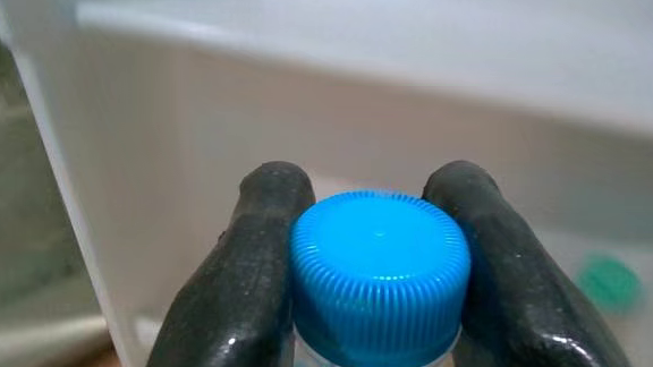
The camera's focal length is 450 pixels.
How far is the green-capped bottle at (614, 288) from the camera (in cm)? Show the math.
Physical span: about 3.5 cm
Edge pixels: (585, 259), (634, 308)
Span in the image = sqrt((634 - 585)^2 + (308 - 259)^2) = 69 px
Depth = focal length * physical span / span in the image = 450 * 3.5 / 69 = 22.8 cm
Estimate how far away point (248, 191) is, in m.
0.09
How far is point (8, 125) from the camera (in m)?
0.26
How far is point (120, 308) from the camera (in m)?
0.28
